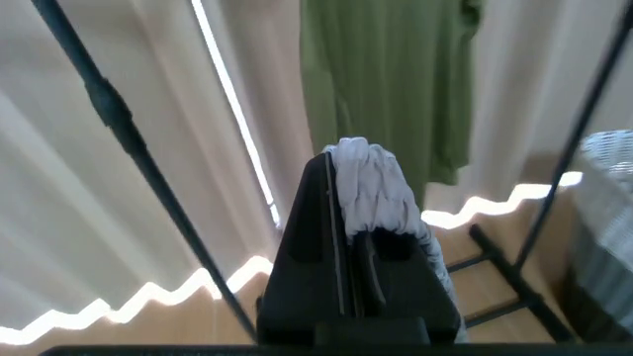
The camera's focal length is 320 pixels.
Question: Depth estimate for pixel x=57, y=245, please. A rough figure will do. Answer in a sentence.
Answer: The distance between the lens and pixel x=57, y=245 is 76 cm.

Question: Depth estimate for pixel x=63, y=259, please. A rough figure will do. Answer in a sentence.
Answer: Seen from the camera, pixel x=63, y=259 lies at a depth of 80 cm.

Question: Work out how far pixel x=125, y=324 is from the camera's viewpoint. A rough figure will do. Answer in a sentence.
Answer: Pixel x=125, y=324 sits 100 cm from the camera.

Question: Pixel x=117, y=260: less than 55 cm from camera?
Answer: no

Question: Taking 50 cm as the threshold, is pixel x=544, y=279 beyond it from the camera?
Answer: yes

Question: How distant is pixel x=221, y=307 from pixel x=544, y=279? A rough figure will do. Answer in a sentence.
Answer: The Euclidean distance from pixel x=544, y=279 to pixel x=221, y=307 measures 97 cm.

